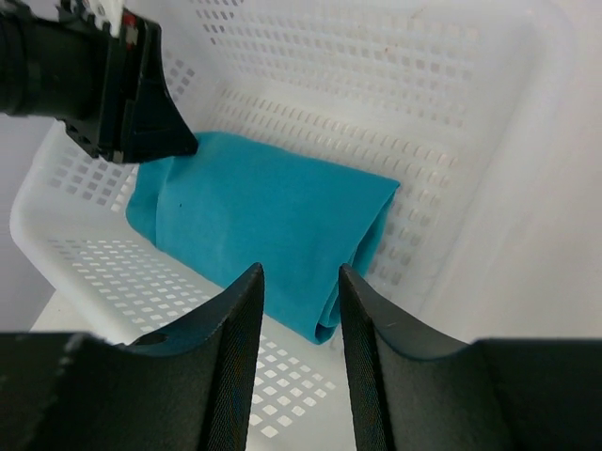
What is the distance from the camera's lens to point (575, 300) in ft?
0.73

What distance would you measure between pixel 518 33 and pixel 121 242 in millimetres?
347

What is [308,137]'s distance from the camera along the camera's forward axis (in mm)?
346

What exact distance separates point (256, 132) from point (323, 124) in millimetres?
75

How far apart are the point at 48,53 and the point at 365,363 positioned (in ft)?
0.80

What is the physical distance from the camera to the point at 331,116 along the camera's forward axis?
338 mm

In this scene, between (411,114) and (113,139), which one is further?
(411,114)

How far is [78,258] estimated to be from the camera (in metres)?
0.30

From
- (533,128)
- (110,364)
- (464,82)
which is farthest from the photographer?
(464,82)

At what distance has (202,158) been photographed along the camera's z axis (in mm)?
311

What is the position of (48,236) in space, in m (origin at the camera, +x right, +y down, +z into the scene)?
(-0.217, 0.004, 0.311)

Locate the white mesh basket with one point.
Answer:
(451, 113)

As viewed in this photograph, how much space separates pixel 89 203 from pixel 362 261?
259 mm

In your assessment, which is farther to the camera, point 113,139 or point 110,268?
point 110,268

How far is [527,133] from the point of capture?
18.4 cm

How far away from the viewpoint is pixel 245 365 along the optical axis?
106 millimetres

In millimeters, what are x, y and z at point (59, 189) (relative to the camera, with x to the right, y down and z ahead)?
(-215, -37, 321)

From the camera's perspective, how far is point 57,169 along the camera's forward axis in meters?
0.32
